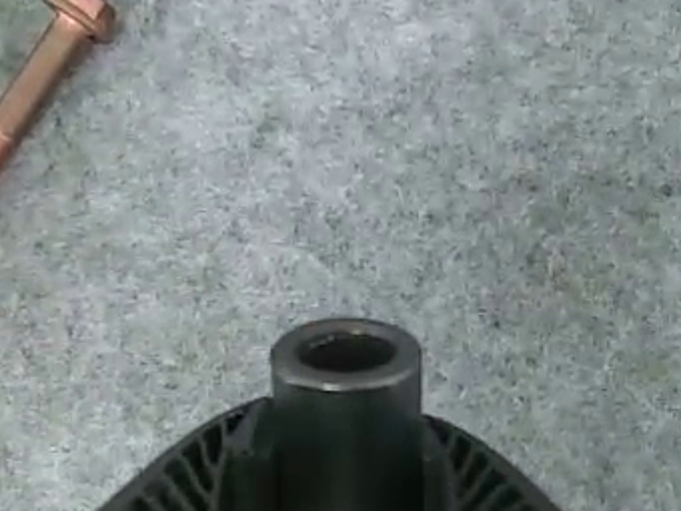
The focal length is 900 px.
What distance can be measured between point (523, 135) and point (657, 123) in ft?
0.117

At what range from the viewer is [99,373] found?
244 millimetres

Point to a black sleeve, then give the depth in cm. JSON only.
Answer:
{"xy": [347, 375], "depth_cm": 11.5}

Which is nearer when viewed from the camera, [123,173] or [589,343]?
[589,343]

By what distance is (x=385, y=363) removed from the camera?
127mm

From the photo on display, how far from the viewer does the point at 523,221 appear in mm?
237

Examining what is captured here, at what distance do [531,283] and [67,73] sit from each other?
142 millimetres

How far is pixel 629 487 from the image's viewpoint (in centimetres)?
21.7

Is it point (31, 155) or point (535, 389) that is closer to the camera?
point (535, 389)

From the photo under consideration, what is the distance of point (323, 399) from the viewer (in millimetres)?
113

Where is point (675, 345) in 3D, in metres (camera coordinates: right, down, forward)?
(0.085, 0.023, 0.224)

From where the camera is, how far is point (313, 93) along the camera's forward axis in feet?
0.835

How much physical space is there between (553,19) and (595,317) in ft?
0.277

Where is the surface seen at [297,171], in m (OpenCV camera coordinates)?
(-0.012, -0.023, 0.250)

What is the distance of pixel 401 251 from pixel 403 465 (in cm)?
12.5

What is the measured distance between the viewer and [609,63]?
24.4 cm

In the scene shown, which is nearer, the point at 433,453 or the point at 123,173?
the point at 433,453

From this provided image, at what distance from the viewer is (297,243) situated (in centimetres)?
24.4
